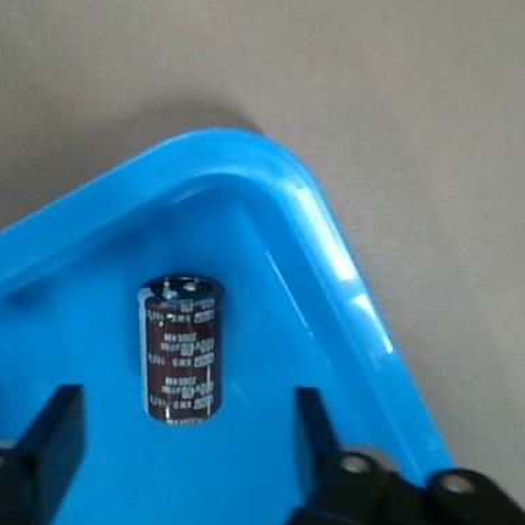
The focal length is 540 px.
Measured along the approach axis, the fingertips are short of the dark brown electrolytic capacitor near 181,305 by 0.005 m.
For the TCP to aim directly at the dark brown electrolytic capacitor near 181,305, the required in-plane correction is 0.002 m to the left and 0.038 m up.
